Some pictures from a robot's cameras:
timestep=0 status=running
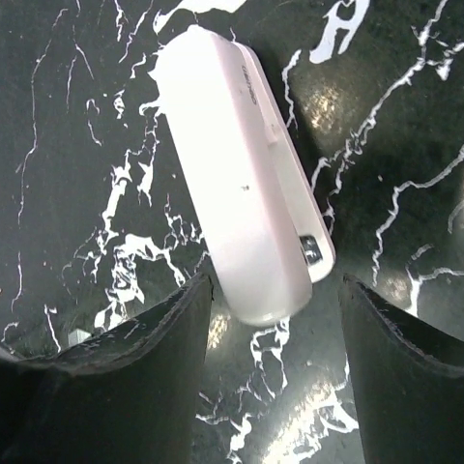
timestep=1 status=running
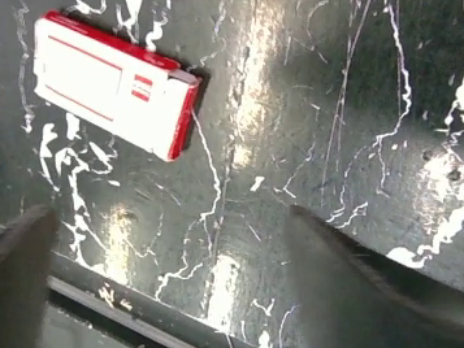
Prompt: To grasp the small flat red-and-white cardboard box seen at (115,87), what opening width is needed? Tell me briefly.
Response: The width of the small flat red-and-white cardboard box seen at (115,87) is 4.3cm.

